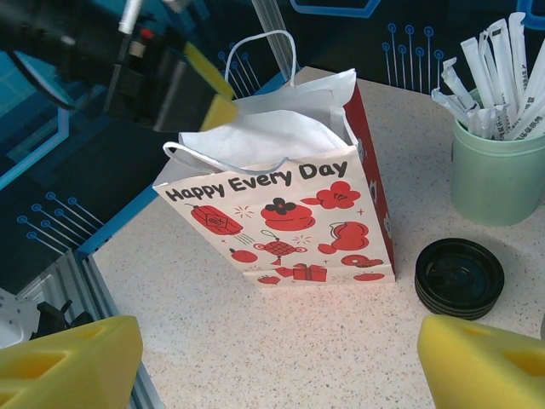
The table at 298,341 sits 456 mm from the camera.
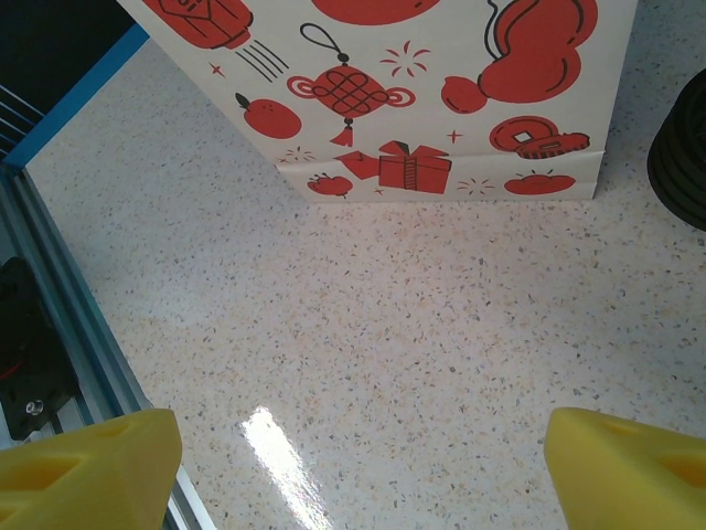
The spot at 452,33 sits 173 mm from the camera.
